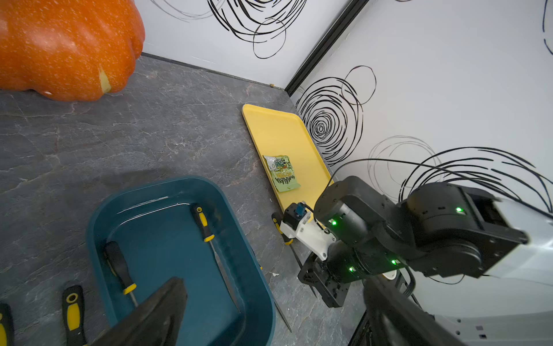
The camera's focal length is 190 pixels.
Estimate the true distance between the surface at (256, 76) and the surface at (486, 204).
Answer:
68.3 centimetres
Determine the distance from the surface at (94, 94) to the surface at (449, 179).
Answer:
81.1 centimetres
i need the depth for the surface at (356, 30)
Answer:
65.6 centimetres
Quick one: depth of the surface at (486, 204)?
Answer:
19.5 centimetres
